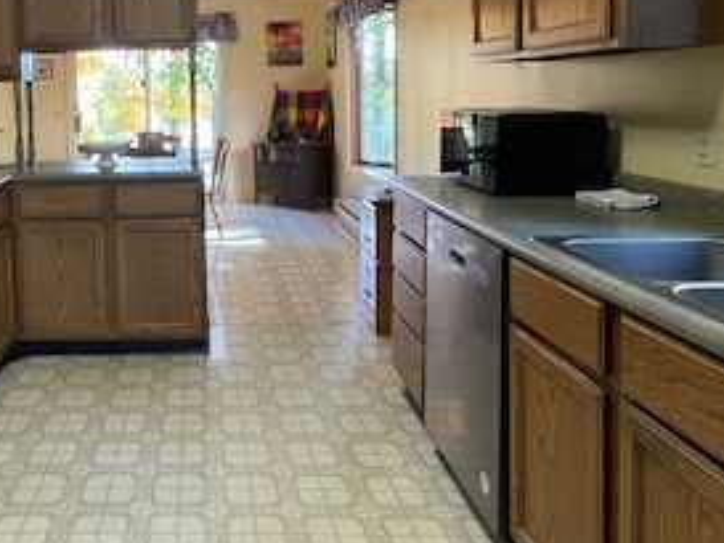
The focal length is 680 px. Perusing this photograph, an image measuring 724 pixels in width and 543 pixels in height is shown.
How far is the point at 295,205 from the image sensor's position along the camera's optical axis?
301 inches

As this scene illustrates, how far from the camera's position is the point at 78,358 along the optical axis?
11.0 feet

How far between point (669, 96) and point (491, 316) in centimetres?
94

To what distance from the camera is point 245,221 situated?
22.6 feet

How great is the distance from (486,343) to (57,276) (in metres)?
2.11

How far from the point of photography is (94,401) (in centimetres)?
291

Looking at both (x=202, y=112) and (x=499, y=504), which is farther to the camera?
(x=202, y=112)

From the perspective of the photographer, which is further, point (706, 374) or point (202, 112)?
point (202, 112)

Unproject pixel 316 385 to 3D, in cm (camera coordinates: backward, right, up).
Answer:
(-323, -25, -48)

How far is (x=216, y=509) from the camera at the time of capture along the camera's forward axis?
227 cm

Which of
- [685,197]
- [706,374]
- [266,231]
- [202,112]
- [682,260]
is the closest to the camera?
[706,374]

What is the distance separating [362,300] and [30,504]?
230 cm

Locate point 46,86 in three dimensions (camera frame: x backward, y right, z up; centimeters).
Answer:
(-691, -356, 206)

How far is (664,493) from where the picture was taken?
5.02 feet

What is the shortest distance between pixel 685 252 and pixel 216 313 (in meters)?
2.71

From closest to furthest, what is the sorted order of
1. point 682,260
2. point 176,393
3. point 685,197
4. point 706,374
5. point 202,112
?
point 706,374, point 682,260, point 685,197, point 176,393, point 202,112

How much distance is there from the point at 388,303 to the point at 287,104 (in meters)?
4.48

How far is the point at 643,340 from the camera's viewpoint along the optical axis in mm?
1507

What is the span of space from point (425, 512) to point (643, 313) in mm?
1194

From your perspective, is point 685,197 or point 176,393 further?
point 176,393

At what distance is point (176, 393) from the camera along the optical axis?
3.05m

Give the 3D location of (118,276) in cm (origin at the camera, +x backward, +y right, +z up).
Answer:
(-330, -123, -4)

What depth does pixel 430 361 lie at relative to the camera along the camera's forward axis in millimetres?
2673
